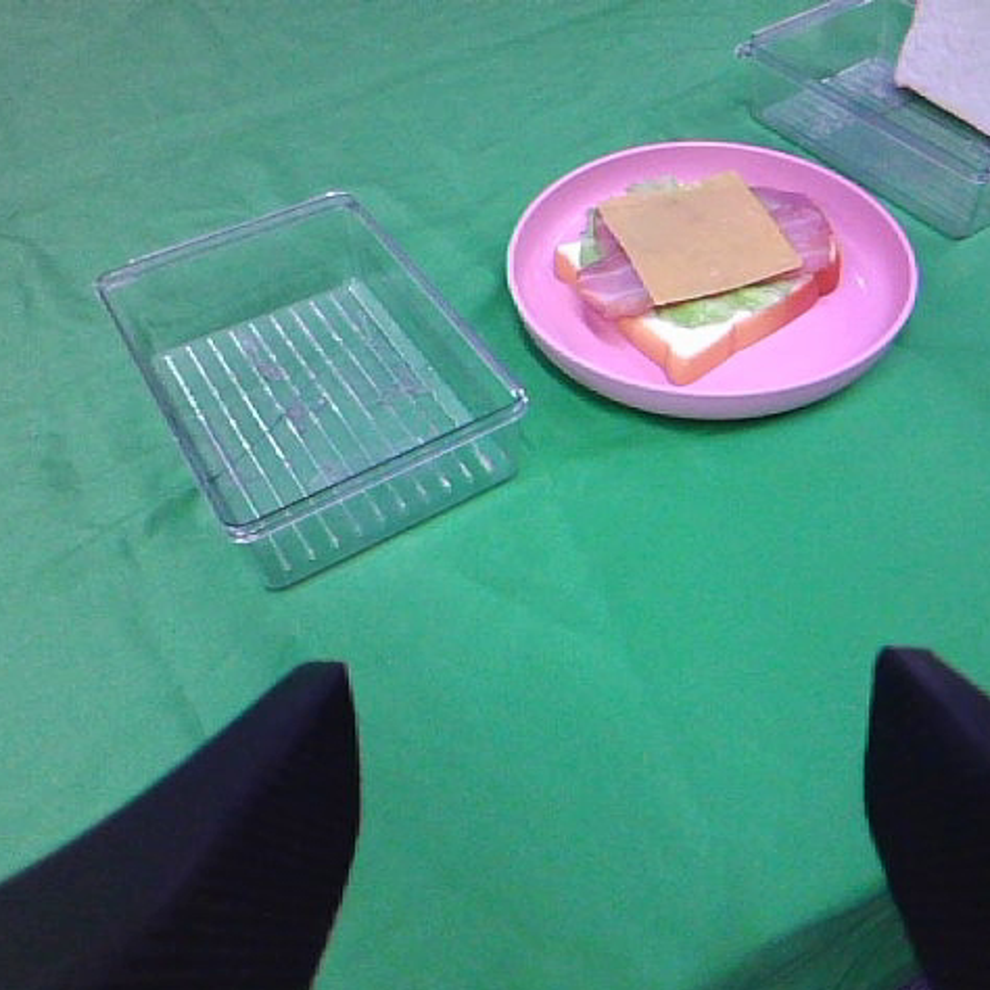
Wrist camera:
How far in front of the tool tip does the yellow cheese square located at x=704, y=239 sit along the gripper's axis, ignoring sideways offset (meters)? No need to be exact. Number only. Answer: 0.44
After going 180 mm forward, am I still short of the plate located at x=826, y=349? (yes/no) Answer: yes
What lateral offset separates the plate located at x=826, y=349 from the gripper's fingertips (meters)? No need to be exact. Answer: 0.12 right
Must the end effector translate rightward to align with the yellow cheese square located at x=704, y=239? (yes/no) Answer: yes
